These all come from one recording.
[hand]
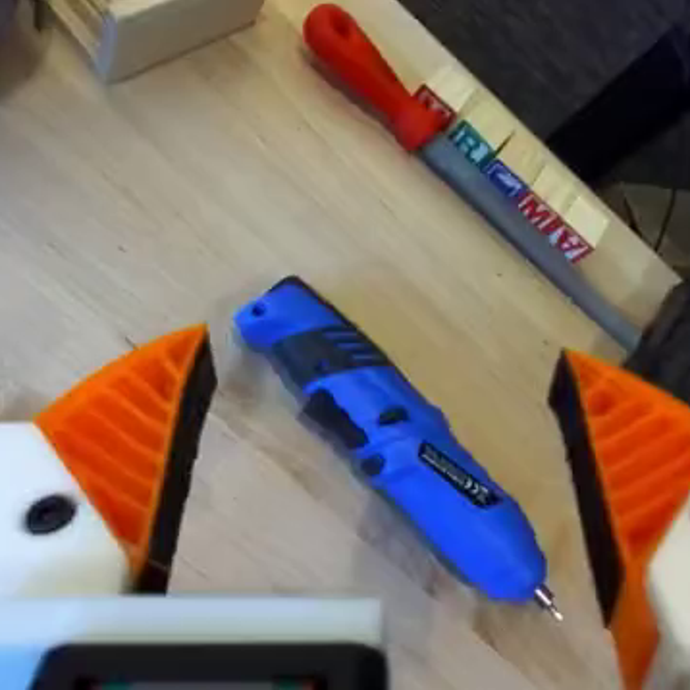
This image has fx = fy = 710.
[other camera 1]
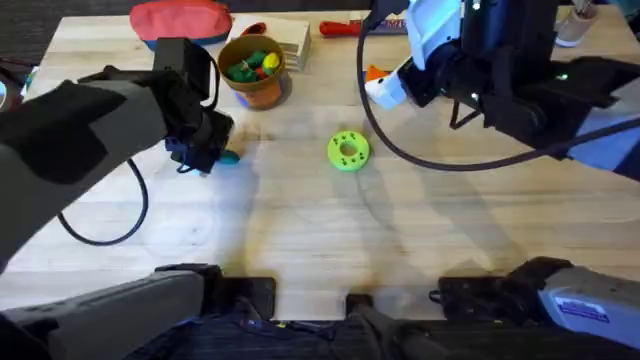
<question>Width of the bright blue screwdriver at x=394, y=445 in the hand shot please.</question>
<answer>Around 5.1 centimeters, I'd say.</answer>
